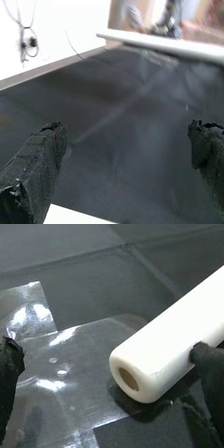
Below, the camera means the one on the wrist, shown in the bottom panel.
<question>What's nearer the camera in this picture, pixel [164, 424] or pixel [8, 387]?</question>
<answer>pixel [8, 387]</answer>
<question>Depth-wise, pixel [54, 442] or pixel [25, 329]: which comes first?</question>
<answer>pixel [54, 442]</answer>
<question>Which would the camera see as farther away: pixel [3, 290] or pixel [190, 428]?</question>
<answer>pixel [3, 290]</answer>
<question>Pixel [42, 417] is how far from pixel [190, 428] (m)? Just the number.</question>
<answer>0.065</answer>
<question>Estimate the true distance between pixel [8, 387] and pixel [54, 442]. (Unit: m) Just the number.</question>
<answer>0.041</answer>
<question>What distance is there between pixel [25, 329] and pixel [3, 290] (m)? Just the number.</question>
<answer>0.052</answer>
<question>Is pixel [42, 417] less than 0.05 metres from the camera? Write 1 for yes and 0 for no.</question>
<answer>0</answer>
